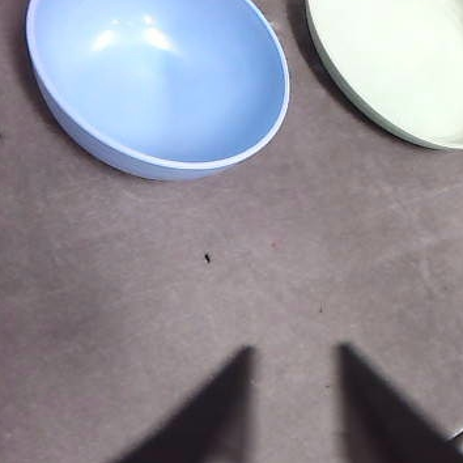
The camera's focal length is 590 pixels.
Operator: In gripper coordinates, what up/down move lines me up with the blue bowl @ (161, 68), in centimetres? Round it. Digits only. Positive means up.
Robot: 3
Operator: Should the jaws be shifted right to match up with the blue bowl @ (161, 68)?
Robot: no
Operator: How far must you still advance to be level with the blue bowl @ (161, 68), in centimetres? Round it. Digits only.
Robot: 26
